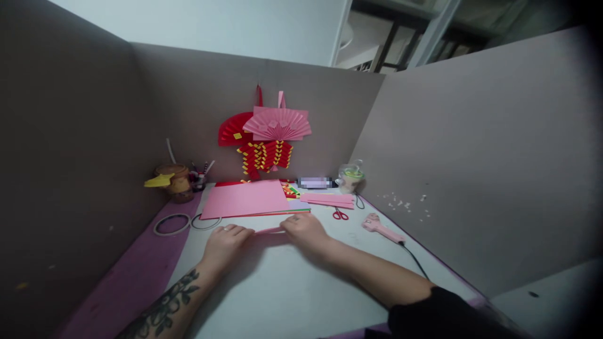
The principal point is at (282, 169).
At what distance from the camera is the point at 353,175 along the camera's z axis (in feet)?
2.067

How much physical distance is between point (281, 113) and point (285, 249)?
554mm

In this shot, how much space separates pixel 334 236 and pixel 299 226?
205 millimetres

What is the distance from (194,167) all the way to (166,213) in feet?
0.813

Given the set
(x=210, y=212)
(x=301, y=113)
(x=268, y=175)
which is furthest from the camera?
(x=268, y=175)

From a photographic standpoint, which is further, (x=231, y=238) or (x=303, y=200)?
(x=303, y=200)

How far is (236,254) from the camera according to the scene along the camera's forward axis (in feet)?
0.991

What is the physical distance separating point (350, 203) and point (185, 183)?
630 millimetres

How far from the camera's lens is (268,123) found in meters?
0.524

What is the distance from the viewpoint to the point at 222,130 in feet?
1.625

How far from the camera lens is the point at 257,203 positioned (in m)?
0.545

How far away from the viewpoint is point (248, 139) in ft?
1.785

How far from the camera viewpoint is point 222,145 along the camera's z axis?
20.63 inches

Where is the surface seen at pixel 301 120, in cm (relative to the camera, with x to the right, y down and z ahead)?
(7.2, -24.8, 56.4)

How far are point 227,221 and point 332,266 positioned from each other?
0.331 meters

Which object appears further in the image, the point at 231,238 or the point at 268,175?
the point at 268,175

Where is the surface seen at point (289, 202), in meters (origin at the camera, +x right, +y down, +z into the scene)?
(0.027, 0.169, 0.572)

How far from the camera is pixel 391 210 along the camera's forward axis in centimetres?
52.2

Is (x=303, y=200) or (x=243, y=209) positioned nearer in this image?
(x=243, y=209)

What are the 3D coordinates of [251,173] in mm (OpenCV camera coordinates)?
(-133, 21, 649)

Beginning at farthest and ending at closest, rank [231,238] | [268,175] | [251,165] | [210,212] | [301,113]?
1. [268,175]
2. [251,165]
3. [301,113]
4. [210,212]
5. [231,238]

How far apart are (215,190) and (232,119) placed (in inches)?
14.58

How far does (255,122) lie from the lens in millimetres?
501
